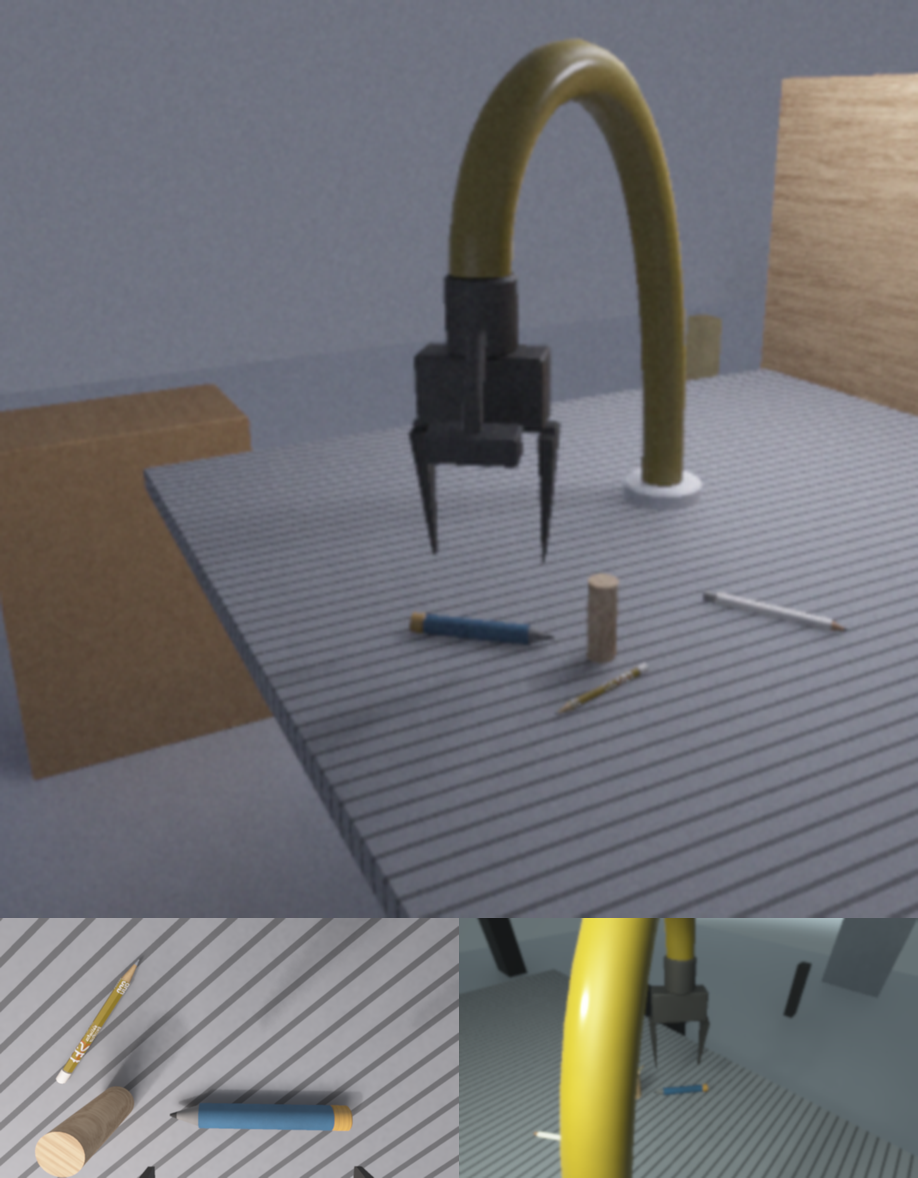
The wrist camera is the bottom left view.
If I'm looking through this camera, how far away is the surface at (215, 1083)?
20.4 cm
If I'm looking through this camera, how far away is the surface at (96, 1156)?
21.7 cm
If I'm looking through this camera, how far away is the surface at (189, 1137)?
21.2 cm
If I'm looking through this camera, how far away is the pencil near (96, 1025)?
19.0 cm
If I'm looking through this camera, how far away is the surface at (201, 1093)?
20.5 cm
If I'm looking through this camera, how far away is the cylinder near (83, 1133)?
14.4 cm
